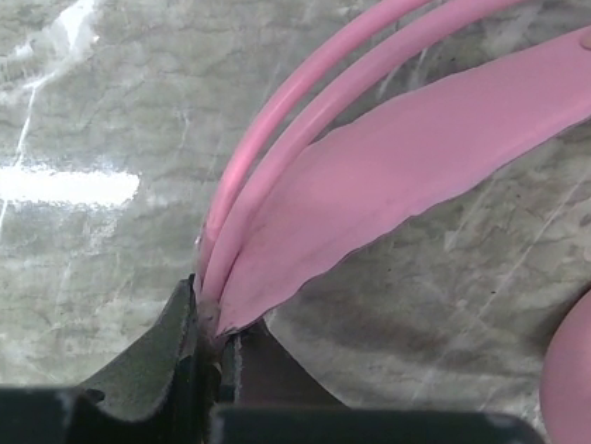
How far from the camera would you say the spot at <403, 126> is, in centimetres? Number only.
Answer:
11.6
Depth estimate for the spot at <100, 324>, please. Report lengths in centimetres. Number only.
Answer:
20.1
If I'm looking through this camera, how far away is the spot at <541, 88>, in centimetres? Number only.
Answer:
11.0
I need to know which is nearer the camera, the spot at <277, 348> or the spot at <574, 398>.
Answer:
spot at <277, 348>
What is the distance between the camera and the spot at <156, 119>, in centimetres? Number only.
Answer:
17.9
